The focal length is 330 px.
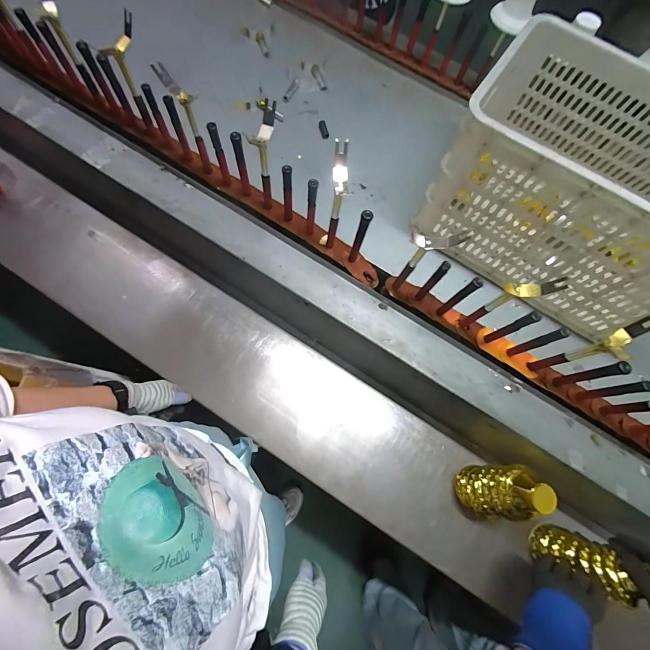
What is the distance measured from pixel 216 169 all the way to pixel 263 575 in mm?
749

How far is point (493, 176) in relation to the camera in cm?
55.1

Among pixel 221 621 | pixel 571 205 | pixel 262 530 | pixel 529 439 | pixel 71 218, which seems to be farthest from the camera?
pixel 71 218

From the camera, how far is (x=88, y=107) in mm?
754

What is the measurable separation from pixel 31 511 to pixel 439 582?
4.622ft

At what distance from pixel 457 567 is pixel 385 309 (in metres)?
0.56

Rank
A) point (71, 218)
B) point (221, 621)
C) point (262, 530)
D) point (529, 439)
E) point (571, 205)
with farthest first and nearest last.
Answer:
point (71, 218) → point (529, 439) → point (571, 205) → point (262, 530) → point (221, 621)

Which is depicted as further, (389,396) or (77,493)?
(389,396)

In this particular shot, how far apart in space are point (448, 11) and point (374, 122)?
0.29 meters

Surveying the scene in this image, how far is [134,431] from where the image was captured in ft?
0.91

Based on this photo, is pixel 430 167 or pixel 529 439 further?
pixel 430 167

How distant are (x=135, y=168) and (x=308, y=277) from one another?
1.533 ft

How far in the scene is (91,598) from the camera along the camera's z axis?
0.18 metres

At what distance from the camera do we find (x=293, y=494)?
1271 millimetres

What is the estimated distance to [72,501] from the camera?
208mm

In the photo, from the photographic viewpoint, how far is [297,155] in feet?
2.57

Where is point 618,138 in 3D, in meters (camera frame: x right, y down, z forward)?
(0.615, -0.391, 0.681)

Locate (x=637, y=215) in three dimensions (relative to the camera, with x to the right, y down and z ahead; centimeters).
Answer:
(46.0, -16.1, 47.9)

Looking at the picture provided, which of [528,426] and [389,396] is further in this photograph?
[389,396]

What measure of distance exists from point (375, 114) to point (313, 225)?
45.6 cm

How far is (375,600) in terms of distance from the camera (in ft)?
3.74

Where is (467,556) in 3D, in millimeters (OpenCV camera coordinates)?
(301, 487, 686)

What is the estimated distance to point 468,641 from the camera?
93.8 centimetres
